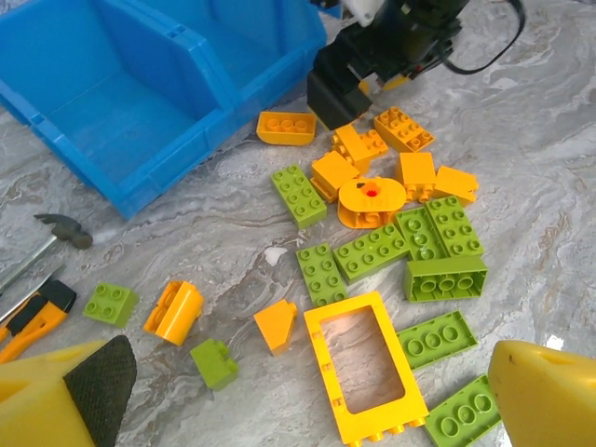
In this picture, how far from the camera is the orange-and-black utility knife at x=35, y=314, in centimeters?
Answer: 32
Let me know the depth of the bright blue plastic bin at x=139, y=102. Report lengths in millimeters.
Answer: 458
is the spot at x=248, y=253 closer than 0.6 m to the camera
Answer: yes
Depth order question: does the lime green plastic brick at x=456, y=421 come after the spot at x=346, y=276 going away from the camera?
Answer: no
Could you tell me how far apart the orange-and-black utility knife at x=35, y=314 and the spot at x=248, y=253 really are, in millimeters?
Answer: 192
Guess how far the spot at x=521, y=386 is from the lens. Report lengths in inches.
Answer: 3
